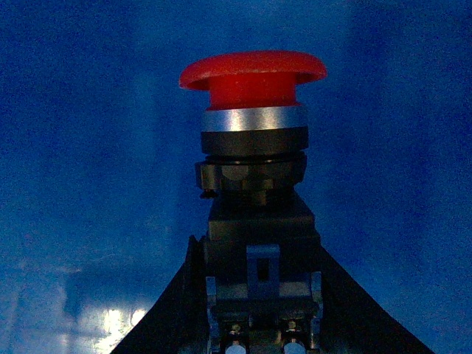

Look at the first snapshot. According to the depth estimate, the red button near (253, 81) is 73mm from the camera.
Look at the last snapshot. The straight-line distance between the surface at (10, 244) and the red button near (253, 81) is 128mm.
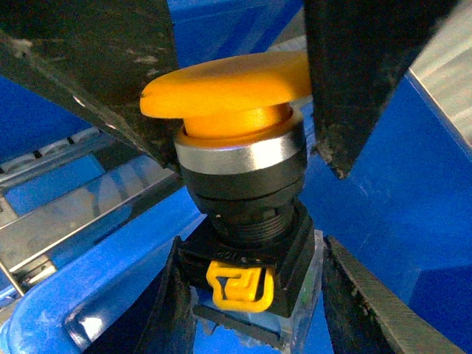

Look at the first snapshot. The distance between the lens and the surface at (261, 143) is 74mm.
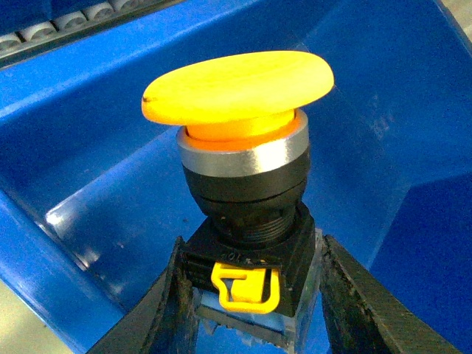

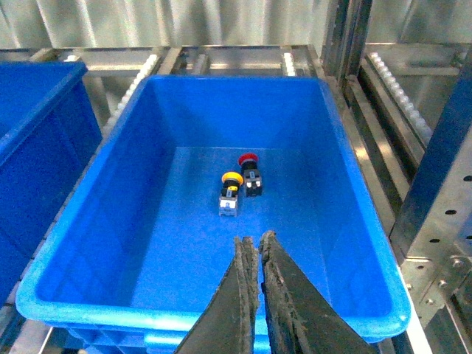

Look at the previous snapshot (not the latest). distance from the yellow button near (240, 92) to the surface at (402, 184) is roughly 503mm
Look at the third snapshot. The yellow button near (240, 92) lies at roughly 61mm from the camera.
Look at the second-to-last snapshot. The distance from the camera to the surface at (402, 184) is 482mm.
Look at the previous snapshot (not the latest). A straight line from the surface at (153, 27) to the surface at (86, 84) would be 46mm long.
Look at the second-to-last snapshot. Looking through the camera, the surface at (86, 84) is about 122mm away.
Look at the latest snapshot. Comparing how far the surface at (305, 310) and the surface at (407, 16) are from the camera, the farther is the surface at (407, 16).
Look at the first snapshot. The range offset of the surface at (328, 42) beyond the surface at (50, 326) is 20mm.
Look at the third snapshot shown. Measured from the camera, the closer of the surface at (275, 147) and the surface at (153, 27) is the surface at (275, 147).
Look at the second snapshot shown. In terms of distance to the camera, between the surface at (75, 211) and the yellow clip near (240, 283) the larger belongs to the surface at (75, 211).
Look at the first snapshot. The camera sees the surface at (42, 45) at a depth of 138mm.
